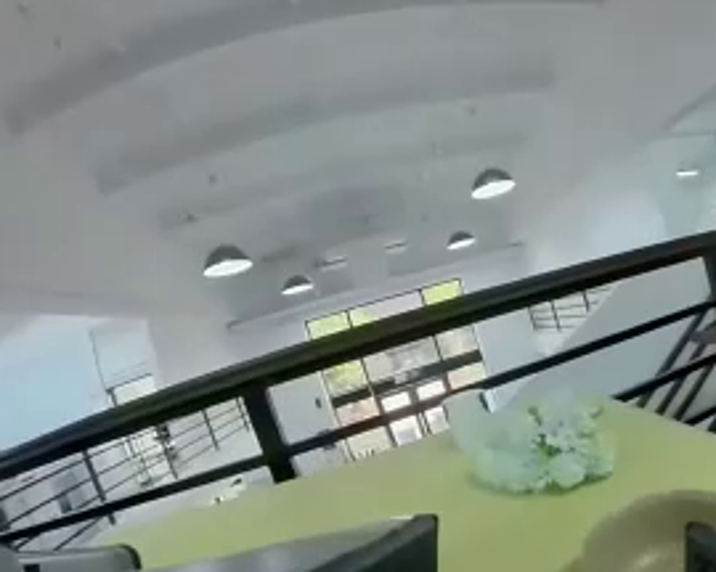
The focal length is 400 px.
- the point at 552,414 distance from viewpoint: 0.38 metres
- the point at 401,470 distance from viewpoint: 0.63 metres
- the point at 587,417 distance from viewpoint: 0.35 metres
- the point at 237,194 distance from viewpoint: 5.37 metres
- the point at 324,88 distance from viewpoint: 4.06 metres
